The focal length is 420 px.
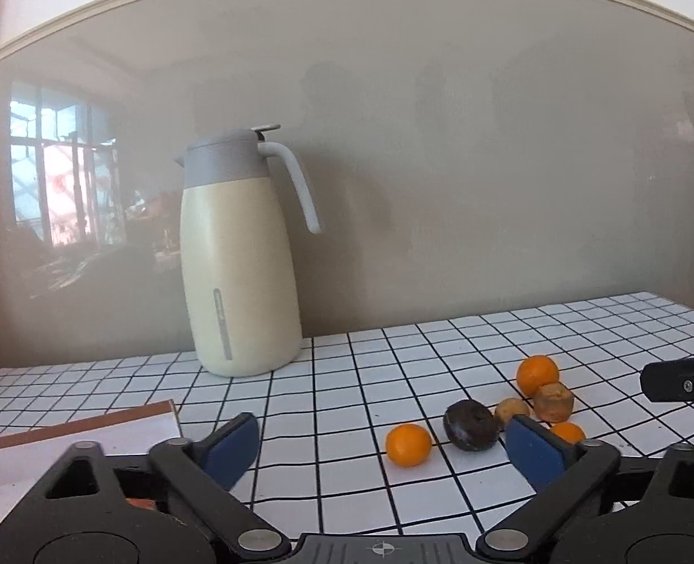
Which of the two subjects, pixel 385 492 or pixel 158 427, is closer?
pixel 385 492

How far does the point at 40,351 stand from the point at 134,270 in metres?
0.251

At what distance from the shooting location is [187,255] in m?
0.446

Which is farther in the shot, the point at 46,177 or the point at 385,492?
the point at 46,177

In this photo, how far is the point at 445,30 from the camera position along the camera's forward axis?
1.745ft

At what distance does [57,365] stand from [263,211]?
1.402ft

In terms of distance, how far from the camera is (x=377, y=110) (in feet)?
1.808

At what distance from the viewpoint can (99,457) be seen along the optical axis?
0.081m

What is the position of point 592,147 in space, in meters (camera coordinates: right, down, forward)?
(0.392, -0.228, 0.579)

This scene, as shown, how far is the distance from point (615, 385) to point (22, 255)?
33.13 inches

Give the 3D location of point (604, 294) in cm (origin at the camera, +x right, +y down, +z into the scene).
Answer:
(43.7, 1.3, 62.5)

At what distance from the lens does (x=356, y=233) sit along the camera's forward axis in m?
0.581

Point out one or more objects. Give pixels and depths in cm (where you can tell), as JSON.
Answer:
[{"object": "dark round fruit", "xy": [471, 425], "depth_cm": 28.2}, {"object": "small brown fruit", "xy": [511, 408]}, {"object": "larger orange", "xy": [536, 374], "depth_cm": 33.5}, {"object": "brown stub-shaped fruit", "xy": [553, 400], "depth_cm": 30.2}]

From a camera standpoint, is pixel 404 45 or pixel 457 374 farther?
pixel 404 45

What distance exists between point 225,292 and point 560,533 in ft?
1.363

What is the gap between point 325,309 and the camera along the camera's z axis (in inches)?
23.47

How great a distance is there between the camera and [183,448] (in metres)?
0.094

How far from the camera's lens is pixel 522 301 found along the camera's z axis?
615 millimetres
